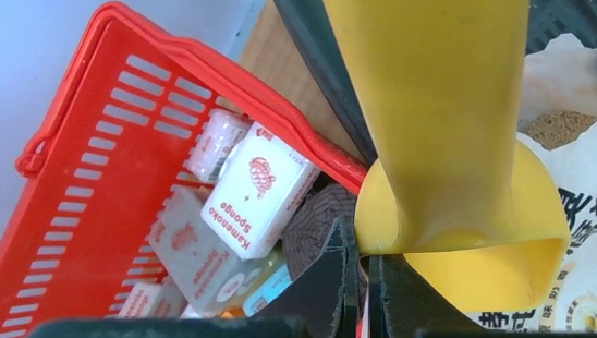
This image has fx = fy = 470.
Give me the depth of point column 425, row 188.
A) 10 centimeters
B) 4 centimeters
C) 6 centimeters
A
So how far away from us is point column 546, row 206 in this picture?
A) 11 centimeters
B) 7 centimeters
A
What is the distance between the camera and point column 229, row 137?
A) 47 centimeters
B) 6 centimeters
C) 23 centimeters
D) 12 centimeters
A
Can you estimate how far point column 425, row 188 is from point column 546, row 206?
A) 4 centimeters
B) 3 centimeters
A
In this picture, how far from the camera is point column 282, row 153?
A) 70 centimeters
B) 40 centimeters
B
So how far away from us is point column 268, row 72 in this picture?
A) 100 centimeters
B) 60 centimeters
B
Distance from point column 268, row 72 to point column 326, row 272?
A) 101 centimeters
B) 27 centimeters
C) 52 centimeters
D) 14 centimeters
C
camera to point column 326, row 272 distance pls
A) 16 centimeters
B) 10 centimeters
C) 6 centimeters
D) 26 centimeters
B
